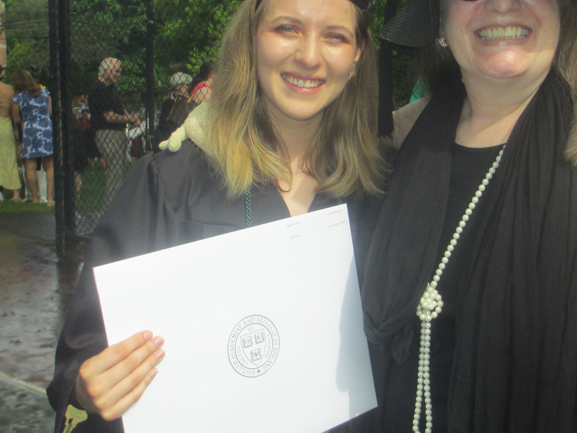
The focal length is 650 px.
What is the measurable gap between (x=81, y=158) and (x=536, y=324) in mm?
7180

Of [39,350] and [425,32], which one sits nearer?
[425,32]

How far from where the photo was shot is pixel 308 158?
184 cm

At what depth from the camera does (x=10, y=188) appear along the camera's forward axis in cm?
986

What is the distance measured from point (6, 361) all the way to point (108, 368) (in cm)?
336

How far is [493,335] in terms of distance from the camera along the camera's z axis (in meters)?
1.28

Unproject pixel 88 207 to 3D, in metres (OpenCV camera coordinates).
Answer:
(-2.40, -0.12, 8.17)

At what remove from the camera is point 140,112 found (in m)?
7.42

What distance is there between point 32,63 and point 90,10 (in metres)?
46.6

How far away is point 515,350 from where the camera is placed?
128 centimetres

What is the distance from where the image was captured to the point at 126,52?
6.76m

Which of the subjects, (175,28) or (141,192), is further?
(175,28)

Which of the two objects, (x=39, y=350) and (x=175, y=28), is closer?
(x=39, y=350)

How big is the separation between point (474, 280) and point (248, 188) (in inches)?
23.8

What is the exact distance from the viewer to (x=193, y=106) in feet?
19.7

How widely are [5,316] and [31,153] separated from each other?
16.2 feet

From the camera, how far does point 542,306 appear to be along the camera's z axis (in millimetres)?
1239

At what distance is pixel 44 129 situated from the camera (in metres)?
9.38

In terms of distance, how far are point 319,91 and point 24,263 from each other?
5432mm

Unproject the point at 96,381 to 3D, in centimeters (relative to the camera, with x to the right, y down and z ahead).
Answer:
(-36, 31, 131)

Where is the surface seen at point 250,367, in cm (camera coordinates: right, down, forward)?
(-8, 32, 143)

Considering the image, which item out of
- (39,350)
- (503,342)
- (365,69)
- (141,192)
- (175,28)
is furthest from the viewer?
(175,28)

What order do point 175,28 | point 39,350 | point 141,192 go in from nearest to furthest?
1. point 141,192
2. point 39,350
3. point 175,28
